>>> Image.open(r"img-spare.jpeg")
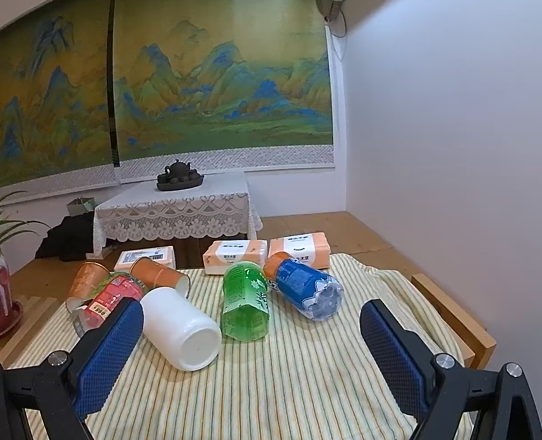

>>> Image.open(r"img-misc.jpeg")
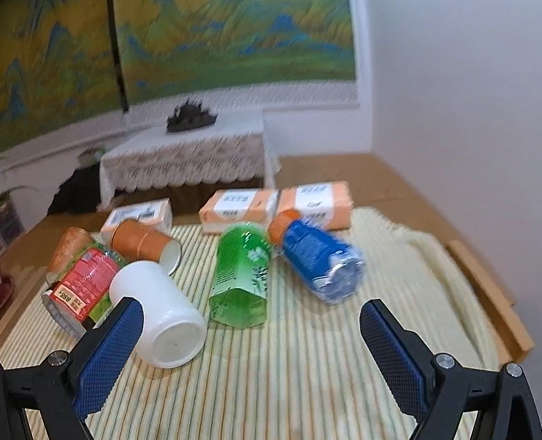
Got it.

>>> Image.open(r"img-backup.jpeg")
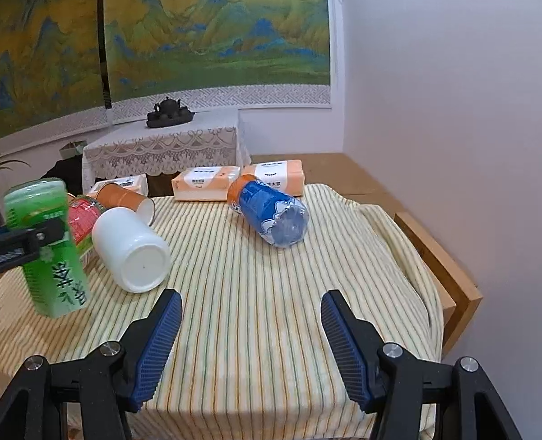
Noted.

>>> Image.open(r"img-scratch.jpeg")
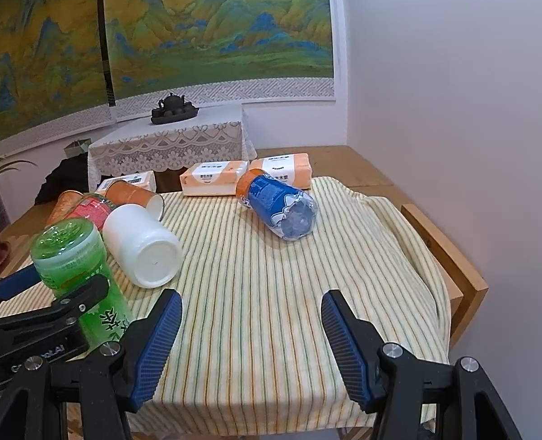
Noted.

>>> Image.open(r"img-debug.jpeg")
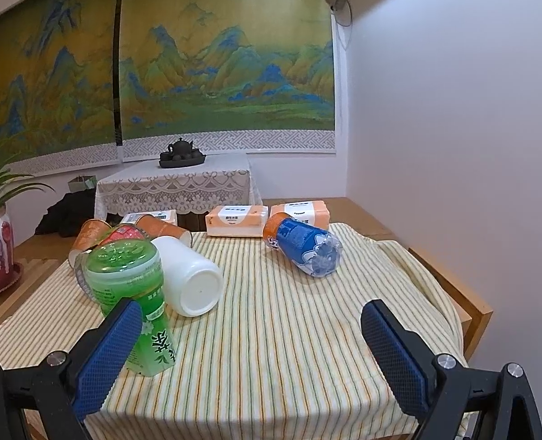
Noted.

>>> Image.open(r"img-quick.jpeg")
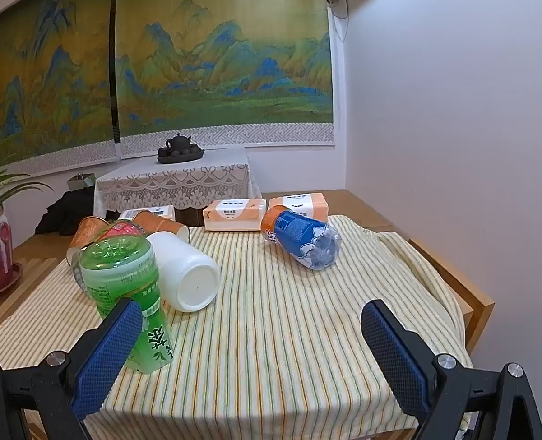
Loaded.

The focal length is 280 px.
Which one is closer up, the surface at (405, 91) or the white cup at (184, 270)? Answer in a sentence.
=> The nearer one is the white cup at (184, 270).
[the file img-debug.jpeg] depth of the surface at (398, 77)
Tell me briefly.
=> Depth: 114 cm.
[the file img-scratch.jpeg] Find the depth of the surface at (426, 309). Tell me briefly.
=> Looks like 25 cm.
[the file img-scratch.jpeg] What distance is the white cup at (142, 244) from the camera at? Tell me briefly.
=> About 26 cm from the camera.
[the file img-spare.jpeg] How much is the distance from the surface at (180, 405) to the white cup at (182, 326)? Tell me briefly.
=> approx 9 cm
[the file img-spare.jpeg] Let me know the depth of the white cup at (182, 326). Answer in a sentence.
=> The white cup at (182, 326) sits about 27 cm away.
